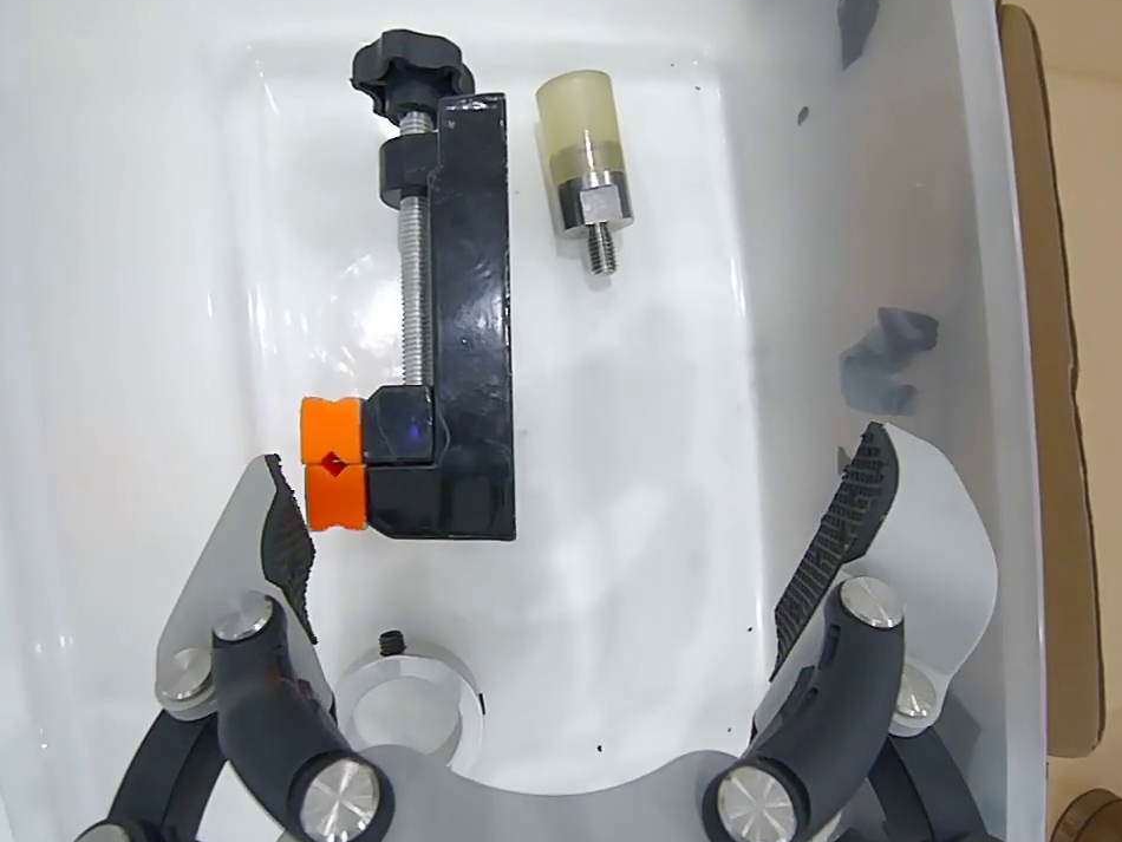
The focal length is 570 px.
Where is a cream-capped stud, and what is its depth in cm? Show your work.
Location: (585, 156)
Endpoints: (568, 72), (601, 272)
Size in the image = √((601 - 568)² + (272 - 72)²) = 203 px
Physical size ≈ 6.5 cm
Distance from the camera = focal length · physical size / size in the image = 570 · 6.5 / 203 = 18.3 cm
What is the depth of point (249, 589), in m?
0.089
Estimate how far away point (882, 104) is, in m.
0.144
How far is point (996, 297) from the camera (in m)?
0.122
